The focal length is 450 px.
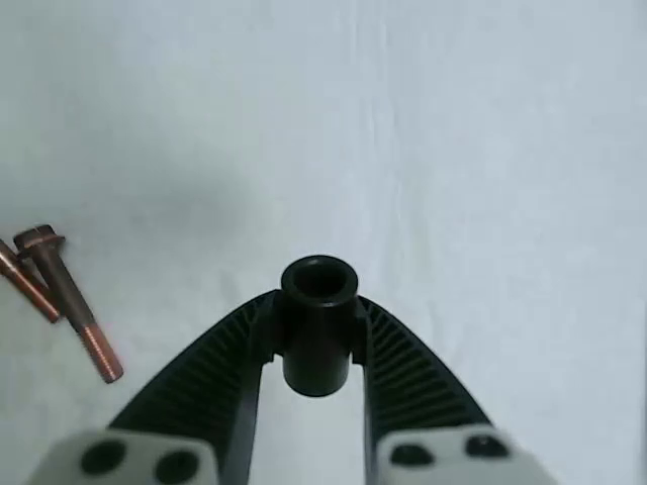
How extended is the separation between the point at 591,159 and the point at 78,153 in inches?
8.93

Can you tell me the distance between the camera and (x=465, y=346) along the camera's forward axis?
0.681 feet

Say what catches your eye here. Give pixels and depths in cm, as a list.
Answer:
- black cylindrical sleeve [318,354]: 12.6 cm

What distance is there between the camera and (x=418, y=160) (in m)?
0.201

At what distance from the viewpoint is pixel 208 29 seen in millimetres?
198

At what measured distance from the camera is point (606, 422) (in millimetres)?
207

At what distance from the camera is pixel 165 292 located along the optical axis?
0.210 m

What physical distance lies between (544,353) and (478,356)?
0.096ft

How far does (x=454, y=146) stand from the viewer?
0.657 feet

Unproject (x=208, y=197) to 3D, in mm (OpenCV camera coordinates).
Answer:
(-56, -20, 206)

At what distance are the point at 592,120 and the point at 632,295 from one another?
0.079 metres

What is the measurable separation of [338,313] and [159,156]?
0.428 ft

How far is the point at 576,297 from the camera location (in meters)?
0.204

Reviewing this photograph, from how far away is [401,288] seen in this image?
0.207m

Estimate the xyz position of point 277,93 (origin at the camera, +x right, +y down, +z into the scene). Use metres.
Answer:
(-0.024, -0.066, 0.200)
